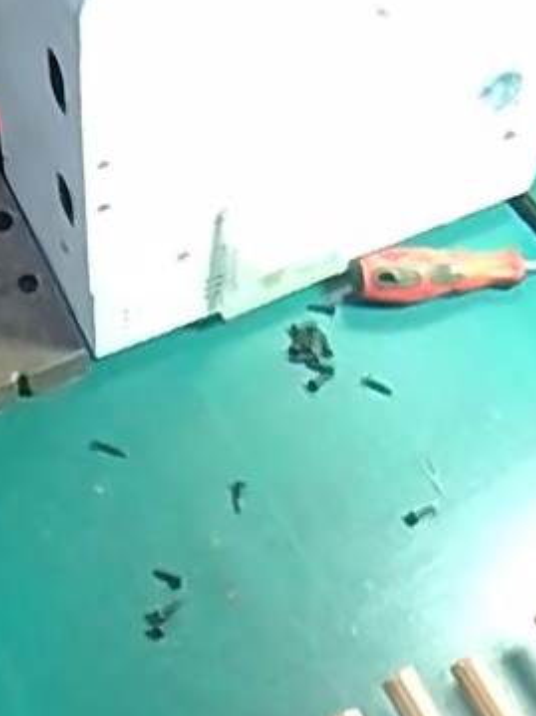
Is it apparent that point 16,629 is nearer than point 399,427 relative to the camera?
Yes

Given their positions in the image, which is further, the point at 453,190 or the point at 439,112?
the point at 453,190

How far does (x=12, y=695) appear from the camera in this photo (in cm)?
56.0

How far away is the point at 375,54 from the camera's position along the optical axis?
1.697 feet

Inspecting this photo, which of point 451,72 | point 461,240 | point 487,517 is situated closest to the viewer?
point 451,72

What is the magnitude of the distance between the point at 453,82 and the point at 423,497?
0.733 feet

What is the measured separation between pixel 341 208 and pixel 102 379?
0.17 meters

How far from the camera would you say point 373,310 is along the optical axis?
0.68 metres

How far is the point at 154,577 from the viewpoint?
59.2 centimetres

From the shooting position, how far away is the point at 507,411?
66.1 centimetres

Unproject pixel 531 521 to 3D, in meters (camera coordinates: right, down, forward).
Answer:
(0.144, 0.090, 0.632)

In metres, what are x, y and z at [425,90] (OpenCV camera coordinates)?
(0.079, -0.134, 0.568)

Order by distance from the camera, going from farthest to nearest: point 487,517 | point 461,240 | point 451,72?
point 461,240
point 487,517
point 451,72

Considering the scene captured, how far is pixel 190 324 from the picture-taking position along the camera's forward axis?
2.145ft

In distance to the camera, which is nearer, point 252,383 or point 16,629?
point 16,629

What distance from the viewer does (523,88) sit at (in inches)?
24.12

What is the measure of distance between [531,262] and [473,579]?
20.6cm

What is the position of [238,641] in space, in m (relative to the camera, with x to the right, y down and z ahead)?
(-0.015, 0.143, 0.576)

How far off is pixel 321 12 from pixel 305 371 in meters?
0.24

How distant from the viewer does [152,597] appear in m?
0.59

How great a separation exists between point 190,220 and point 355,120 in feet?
0.31

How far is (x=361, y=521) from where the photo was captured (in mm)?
616
